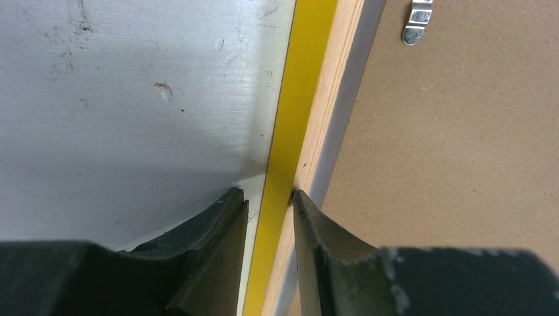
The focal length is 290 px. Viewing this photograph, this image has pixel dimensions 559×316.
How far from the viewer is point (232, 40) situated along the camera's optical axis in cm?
10.1

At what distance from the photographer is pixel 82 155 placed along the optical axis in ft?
0.296

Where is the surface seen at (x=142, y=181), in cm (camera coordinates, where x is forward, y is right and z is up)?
(11.0, -5.3, -0.8)

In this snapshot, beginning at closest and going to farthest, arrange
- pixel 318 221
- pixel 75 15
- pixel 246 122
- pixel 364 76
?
pixel 75 15, pixel 318 221, pixel 246 122, pixel 364 76

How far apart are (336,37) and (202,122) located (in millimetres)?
65

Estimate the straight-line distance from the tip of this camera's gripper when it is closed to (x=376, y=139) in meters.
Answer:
0.082

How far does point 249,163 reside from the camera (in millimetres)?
145

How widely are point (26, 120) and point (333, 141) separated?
0.143 meters

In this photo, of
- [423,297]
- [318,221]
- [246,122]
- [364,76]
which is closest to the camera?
[423,297]

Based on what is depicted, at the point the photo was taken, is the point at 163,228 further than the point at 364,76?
No

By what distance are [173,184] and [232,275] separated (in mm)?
45

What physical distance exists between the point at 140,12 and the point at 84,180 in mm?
57

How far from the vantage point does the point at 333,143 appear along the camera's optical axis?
0.177 metres

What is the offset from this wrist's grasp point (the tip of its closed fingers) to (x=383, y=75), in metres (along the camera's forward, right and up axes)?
(0.010, 0.064, 0.065)

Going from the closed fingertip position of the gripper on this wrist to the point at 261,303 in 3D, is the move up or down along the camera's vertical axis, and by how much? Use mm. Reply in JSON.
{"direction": "down", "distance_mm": 88}

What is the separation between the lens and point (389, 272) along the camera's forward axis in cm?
3.1

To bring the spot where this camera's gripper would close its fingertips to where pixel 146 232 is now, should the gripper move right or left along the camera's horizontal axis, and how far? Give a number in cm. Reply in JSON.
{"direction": "left", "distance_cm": 5.3}

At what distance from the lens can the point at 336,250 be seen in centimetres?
7.3

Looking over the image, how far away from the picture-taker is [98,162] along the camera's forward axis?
0.311ft

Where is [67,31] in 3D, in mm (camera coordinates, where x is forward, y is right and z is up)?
(71, -53, 33)

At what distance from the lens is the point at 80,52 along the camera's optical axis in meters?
0.075

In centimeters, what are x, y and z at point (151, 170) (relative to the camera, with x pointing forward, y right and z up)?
(11.0, -4.9, -0.3)

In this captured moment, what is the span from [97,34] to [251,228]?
0.132 meters

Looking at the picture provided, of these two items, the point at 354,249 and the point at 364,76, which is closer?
the point at 354,249

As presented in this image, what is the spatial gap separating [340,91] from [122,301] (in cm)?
13.1

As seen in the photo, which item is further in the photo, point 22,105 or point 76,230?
point 76,230

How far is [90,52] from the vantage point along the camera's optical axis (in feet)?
0.252
